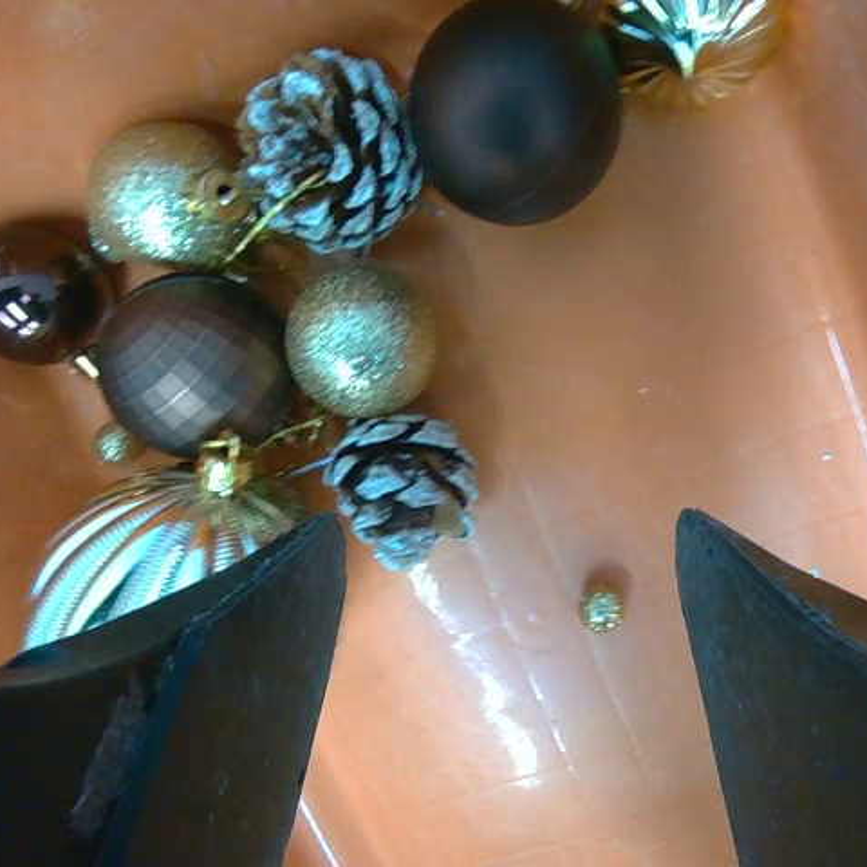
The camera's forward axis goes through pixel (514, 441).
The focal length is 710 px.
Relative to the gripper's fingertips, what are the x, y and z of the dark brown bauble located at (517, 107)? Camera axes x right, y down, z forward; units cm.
[0.2, -8.7, -0.7]
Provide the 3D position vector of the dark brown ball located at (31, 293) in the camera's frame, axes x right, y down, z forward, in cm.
[-12.5, -3.8, 18.0]
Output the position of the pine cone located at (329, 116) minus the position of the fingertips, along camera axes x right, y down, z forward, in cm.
[-3.8, -8.9, 0.1]
